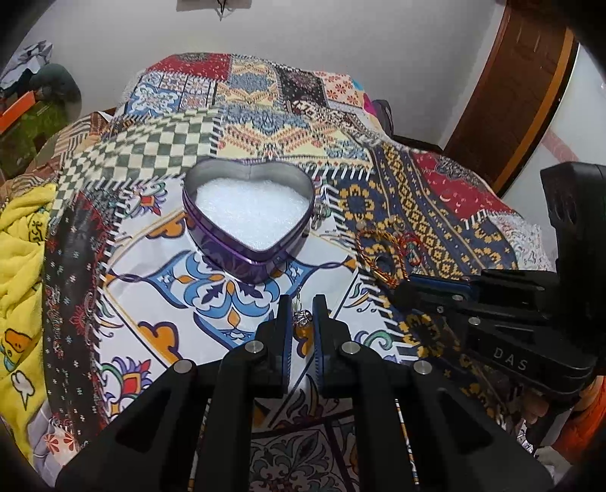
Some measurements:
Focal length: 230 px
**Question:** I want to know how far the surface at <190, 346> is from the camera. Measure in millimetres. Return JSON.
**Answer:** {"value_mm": 106}

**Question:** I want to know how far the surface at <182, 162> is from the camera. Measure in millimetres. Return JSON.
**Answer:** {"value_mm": 200}

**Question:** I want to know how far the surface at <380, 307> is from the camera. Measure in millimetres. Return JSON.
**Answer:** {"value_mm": 155}

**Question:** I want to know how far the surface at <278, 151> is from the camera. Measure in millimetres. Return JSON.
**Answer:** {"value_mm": 220}

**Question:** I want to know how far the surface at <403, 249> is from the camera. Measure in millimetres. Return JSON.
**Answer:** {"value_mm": 204}

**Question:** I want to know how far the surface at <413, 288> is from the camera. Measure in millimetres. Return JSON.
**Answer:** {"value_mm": 141}

